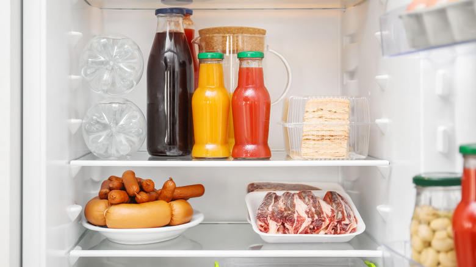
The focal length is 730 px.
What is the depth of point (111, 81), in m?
1.190
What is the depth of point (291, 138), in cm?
119.6
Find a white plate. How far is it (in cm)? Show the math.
Location: (145, 231)
Opposite edges: (83, 225), (202, 219)
Apparent span = sqrt((202 - 83)**2 + (225 - 219)**2) = 119 px
True span ~ 19.6 cm
Depth = focal length * true span / apparent span = 730 * 19.6 / 119 = 120.2 cm
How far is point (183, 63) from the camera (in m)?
1.221
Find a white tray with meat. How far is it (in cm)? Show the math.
Location: (304, 216)
Opposite edges: (248, 212), (363, 220)
Apparent span = sqrt((363 - 248)**2 + (220 - 212)**2) = 115 px
True span ~ 18.7 cm
Depth = focal length * true span / apparent span = 730 * 18.7 / 115 = 118.7 cm
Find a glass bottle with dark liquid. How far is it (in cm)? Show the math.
Location: (169, 88)
Opposite edges: (169, 155), (170, 8)
Apparent span = sqrt((170 - 169)**2 + (155 - 8)**2) = 147 px
True span ~ 24.8 cm
Depth = focal length * true span / apparent span = 730 * 24.8 / 147 = 123.2 cm
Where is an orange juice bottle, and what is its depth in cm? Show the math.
Location: (211, 109)
Opposite edges: (210, 156), (211, 53)
Apparent span = sqrt((211 - 210)**2 + (156 - 53)**2) = 103 px
True span ~ 16.9 cm
Depth = focal length * true span / apparent span = 730 * 16.9 / 103 = 119.8 cm
